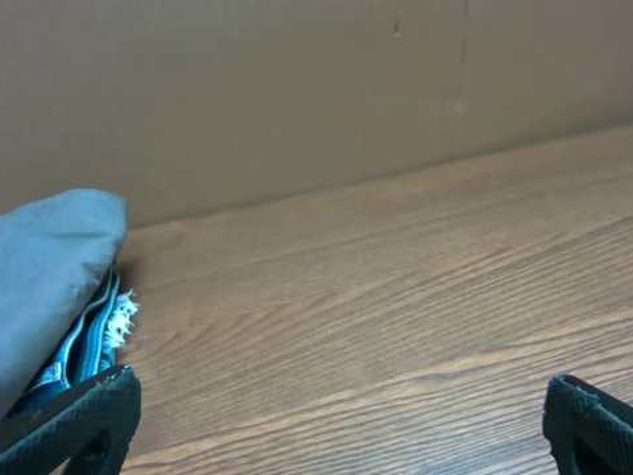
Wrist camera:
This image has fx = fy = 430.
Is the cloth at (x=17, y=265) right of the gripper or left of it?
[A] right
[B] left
B
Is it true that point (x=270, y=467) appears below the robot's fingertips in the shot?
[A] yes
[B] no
A
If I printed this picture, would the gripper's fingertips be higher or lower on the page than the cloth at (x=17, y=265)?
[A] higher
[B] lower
B
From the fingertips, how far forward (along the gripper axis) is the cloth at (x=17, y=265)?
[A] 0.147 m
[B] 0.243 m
B
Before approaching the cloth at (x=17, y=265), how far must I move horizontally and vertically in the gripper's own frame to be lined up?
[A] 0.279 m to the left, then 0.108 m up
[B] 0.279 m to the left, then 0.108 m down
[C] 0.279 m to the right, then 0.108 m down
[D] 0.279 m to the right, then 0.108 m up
B
